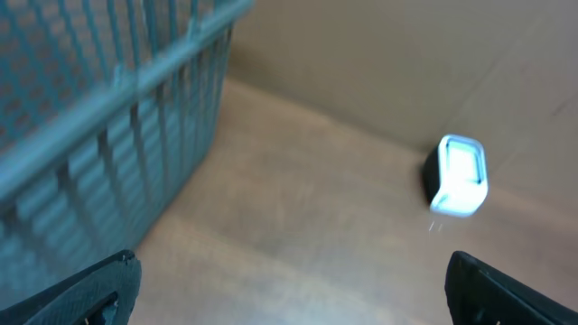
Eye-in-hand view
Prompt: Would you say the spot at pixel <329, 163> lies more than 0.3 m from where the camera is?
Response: yes

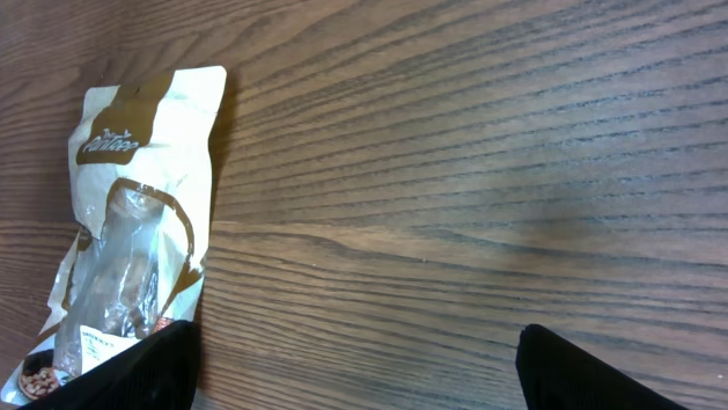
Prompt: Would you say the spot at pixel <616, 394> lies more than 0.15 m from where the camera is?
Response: no

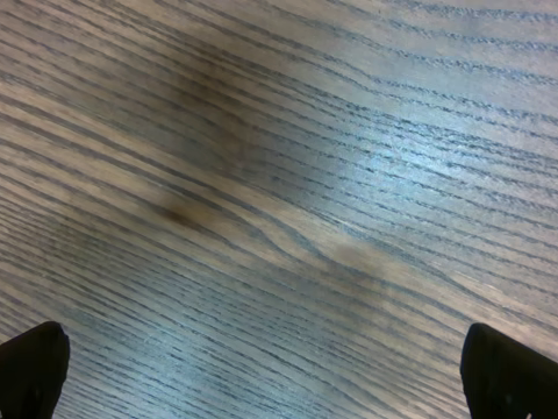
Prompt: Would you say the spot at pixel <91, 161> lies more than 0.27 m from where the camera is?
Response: no

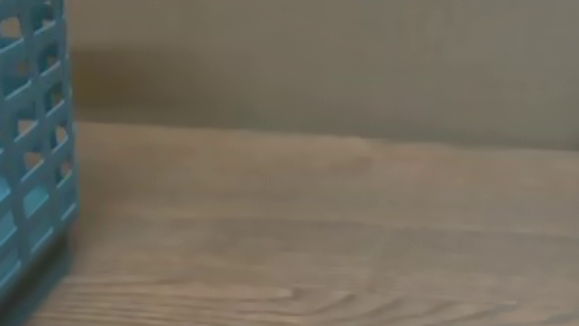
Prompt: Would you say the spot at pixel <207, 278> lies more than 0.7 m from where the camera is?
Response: no

